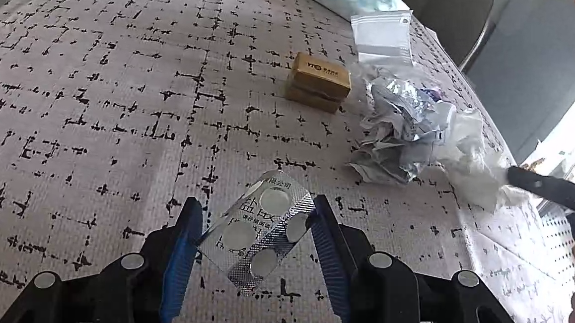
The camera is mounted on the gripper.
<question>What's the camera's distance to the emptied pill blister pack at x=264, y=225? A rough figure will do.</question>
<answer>About 0.10 metres</answer>
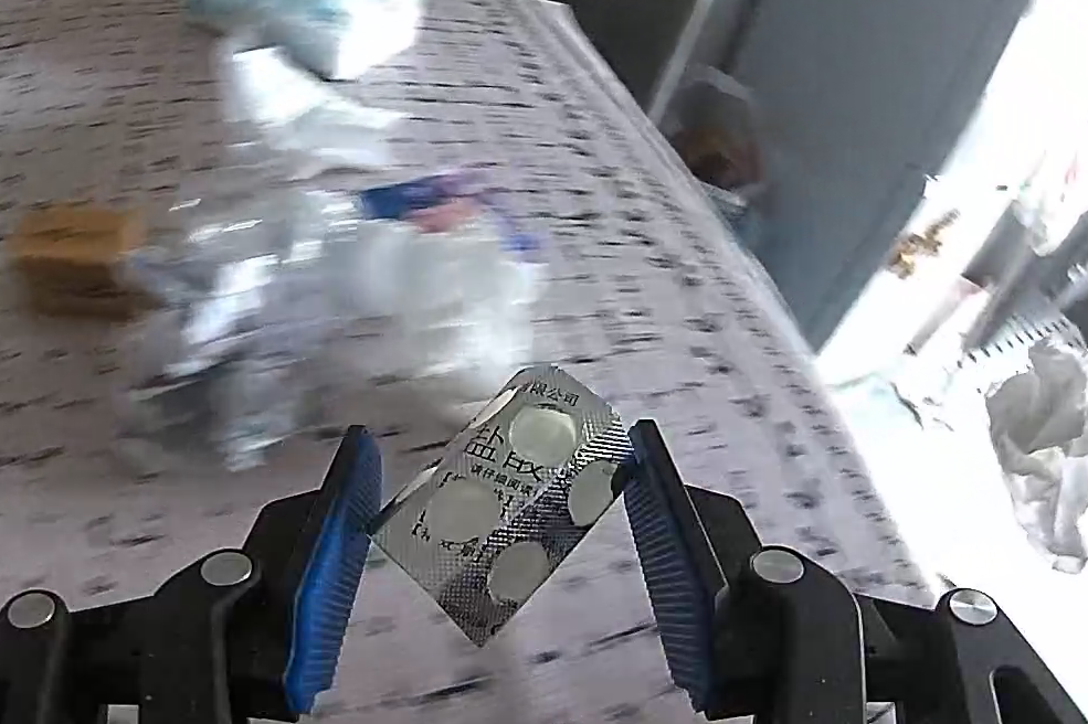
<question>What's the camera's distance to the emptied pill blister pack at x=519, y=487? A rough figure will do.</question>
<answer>About 0.10 metres</answer>
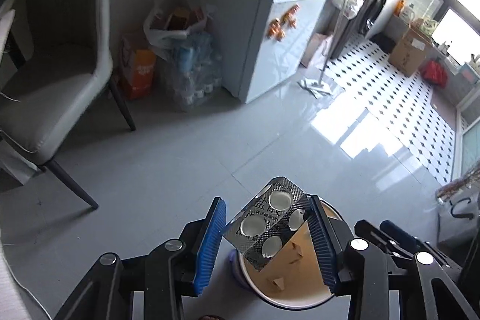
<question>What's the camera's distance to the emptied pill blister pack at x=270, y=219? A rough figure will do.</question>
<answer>About 0.11 metres</answer>
